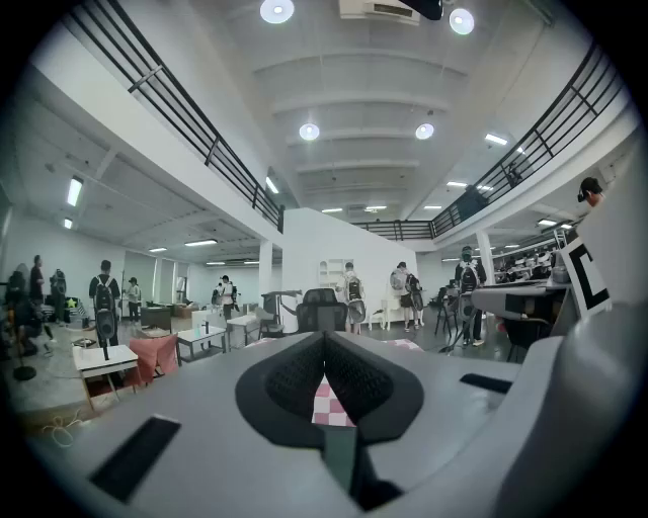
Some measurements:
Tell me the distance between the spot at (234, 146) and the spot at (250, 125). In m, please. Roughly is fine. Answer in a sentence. The 3D distance between the spot at (234, 146) and the spot at (250, 125) comes to 0.9 meters.
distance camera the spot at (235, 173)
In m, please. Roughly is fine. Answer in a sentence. The distance between the camera and the spot at (235, 173) comes out to 2.8 meters.
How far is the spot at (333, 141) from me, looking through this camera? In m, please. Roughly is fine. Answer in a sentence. The spot at (333, 141) lies at roughly 5.2 meters from the camera.
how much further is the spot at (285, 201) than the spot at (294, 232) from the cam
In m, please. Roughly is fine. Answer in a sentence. The depth of the spot at (285, 201) minus the depth of the spot at (294, 232) comes out to 2.9 meters.
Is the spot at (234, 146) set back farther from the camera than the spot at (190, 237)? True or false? False.
